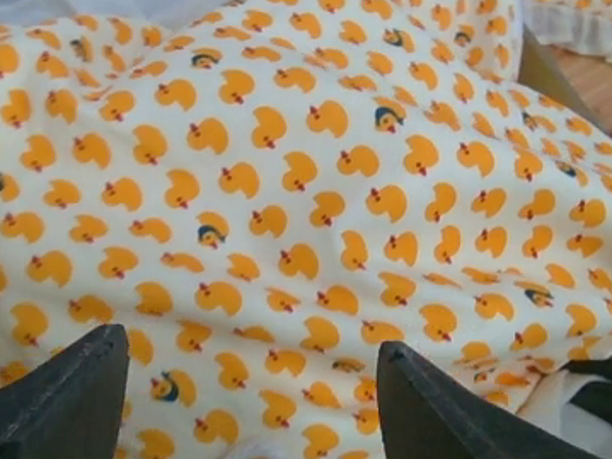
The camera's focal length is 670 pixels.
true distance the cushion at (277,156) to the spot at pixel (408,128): 5.4 centimetres
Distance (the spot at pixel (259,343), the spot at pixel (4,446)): 17.7 centimetres
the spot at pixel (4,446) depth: 7.6 centimetres
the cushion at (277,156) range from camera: 26.9 centimetres
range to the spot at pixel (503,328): 26.3 centimetres
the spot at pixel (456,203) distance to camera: 27.9 centimetres
